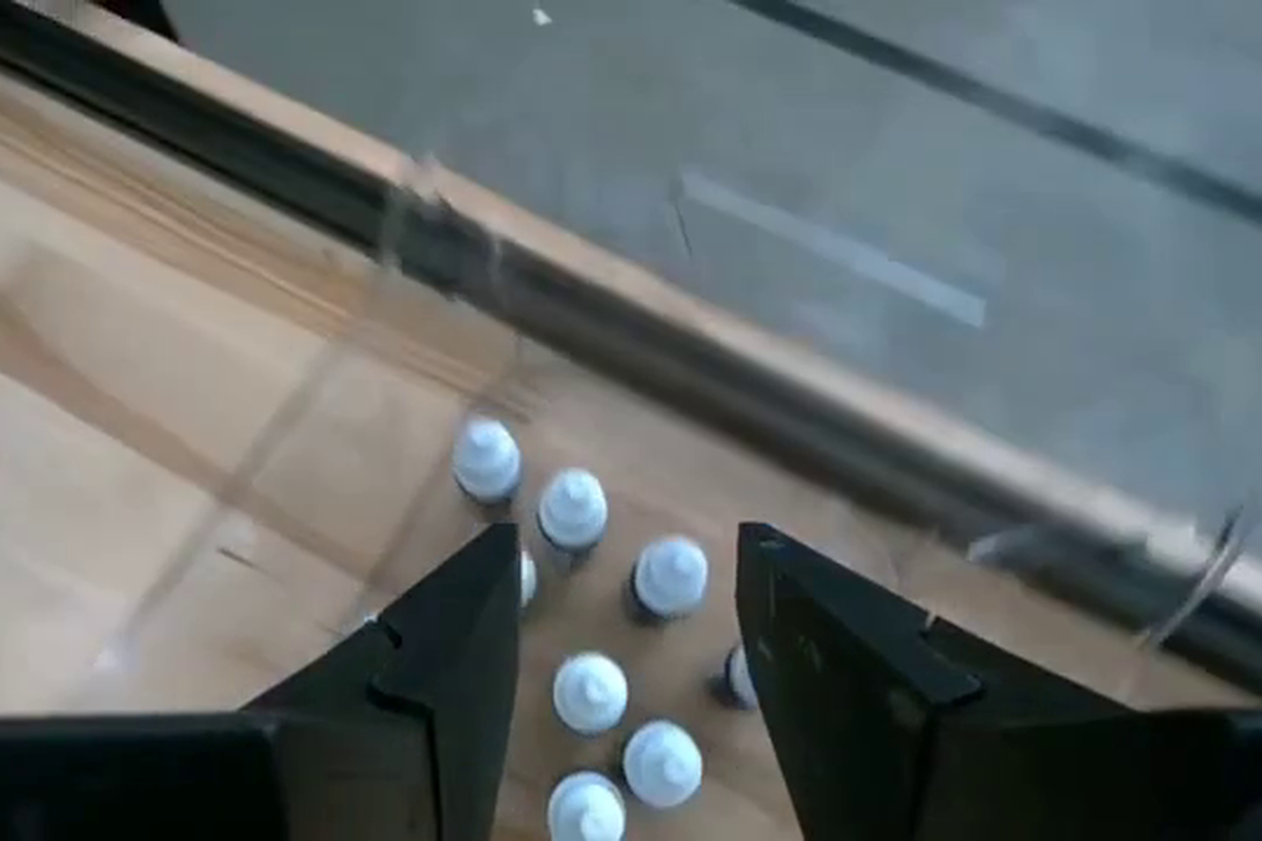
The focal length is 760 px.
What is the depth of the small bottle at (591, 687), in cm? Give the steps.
True span ~ 1.9 cm
Endpoints: (591, 652), (591, 734)
Apparent span = 734 - 652 = 82 px
Distance = focal length * true span / apparent span = 760 * 1.9 / 82 = 17.6 cm
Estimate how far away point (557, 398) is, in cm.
24.6
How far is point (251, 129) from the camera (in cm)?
26.2
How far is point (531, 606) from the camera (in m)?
0.223
